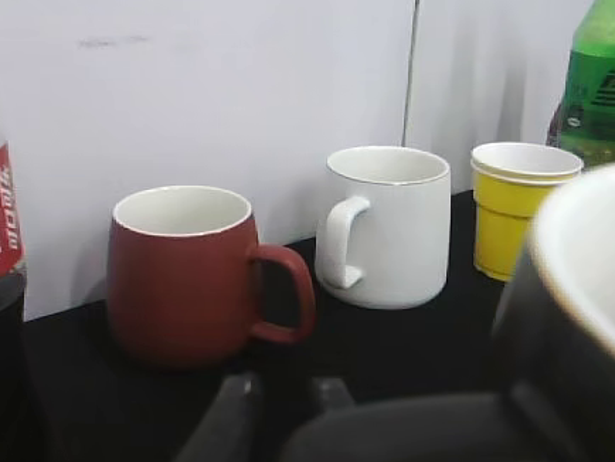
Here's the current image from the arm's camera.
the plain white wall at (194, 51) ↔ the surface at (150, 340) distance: 0.187m
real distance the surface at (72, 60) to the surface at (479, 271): 0.312m
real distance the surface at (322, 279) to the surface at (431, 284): 0.072m
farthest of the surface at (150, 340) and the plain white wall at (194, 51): the plain white wall at (194, 51)
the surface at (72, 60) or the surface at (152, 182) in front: the surface at (72, 60)
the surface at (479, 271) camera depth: 0.514m
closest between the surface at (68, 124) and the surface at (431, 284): the surface at (68, 124)
